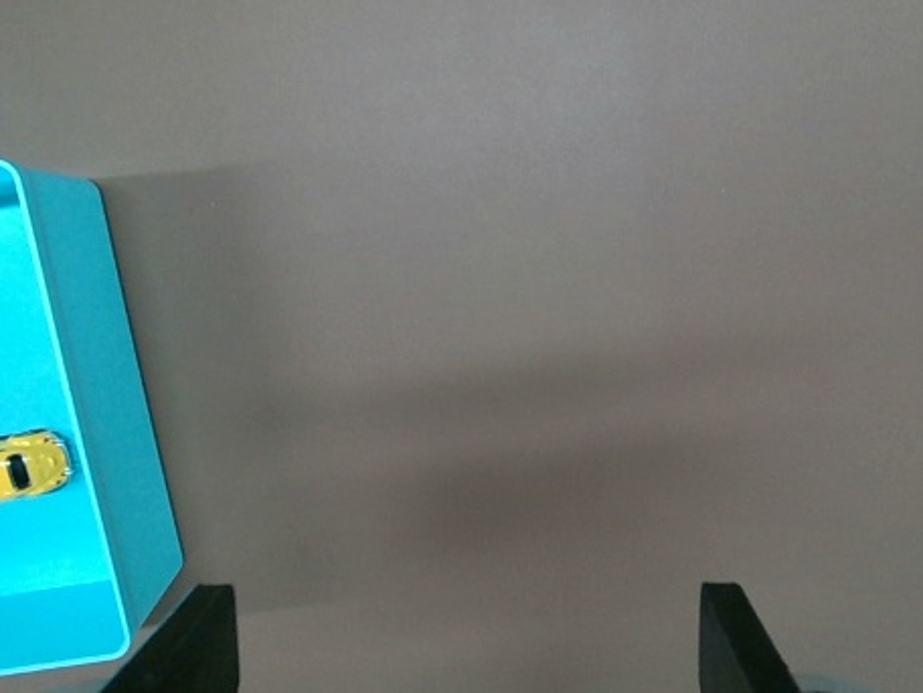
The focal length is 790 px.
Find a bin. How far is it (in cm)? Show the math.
Position in the image: (120, 414)
Edge pixels: (25, 171), (25, 671)
Span in the image = 671 - 171 = 500 px
Physical span ~ 32.5 cm
Depth = focal length * physical span / span in the image = 790 * 32.5 / 500 = 51.4 cm
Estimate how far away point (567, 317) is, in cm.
56.9
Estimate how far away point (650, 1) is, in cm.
53.6
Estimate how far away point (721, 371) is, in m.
0.57
